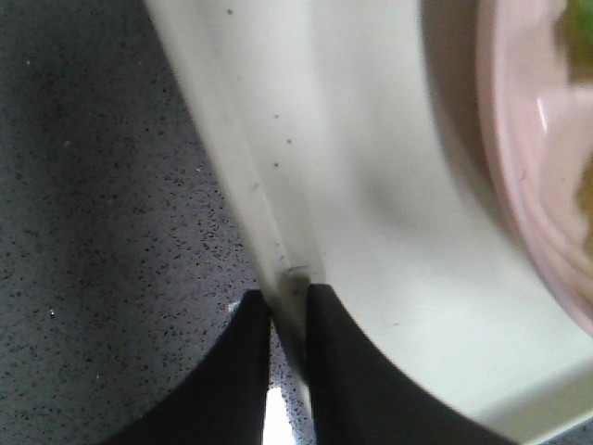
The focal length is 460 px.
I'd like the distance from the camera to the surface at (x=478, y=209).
About 142 mm
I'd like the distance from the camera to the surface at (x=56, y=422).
About 241 mm
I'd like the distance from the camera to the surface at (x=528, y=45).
About 123 mm
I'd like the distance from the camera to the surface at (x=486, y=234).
About 144 mm
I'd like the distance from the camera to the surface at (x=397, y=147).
About 136 mm
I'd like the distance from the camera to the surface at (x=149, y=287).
About 254 mm
